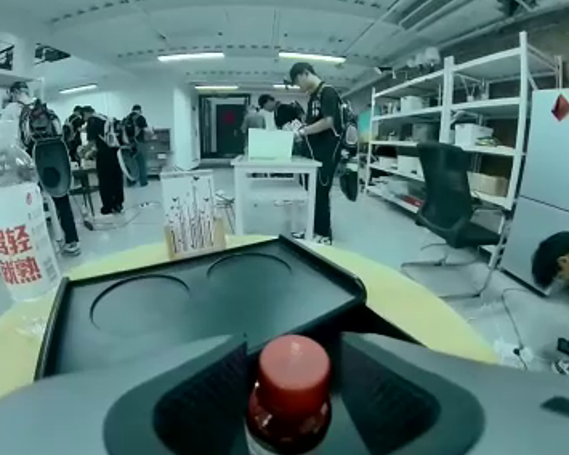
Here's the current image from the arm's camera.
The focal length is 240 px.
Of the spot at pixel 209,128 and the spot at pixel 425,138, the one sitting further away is the spot at pixel 209,128.
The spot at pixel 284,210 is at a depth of 3.33 meters.
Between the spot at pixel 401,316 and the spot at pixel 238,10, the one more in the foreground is the spot at pixel 401,316.
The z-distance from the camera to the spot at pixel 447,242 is 1.31 meters.
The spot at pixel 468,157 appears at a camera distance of 2.50 meters.
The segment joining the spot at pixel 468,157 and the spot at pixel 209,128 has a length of 4.79 meters.
